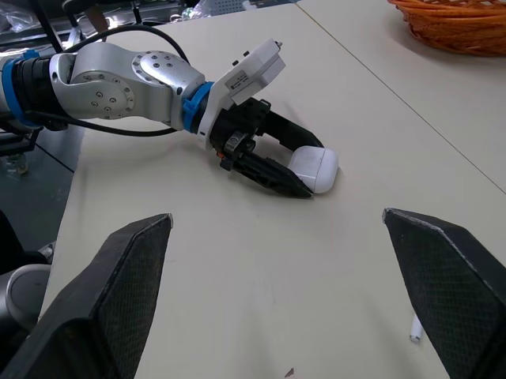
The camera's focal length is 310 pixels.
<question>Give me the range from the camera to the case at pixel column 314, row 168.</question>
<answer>11.6 in</answer>
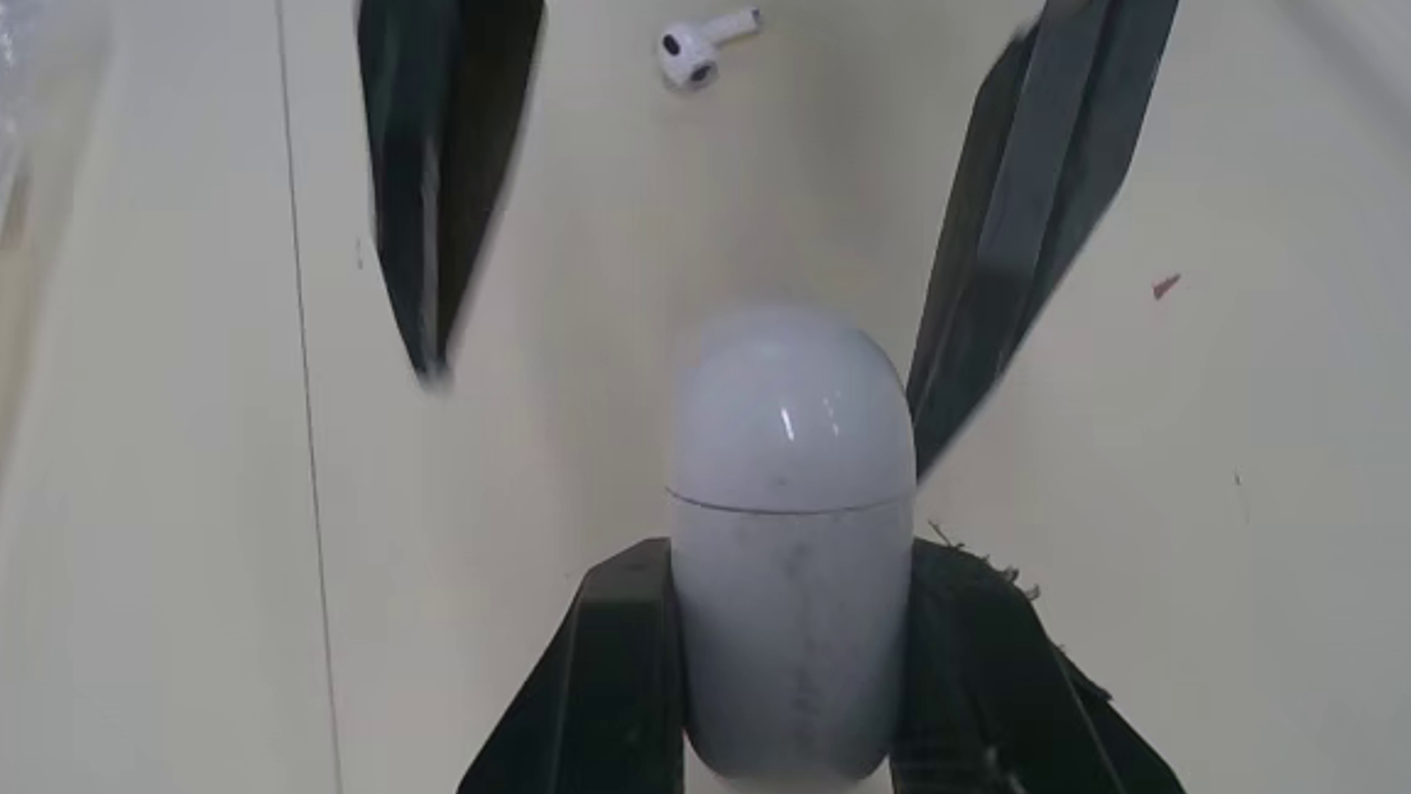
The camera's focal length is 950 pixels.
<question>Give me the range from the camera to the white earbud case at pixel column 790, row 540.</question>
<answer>2.9 in</answer>
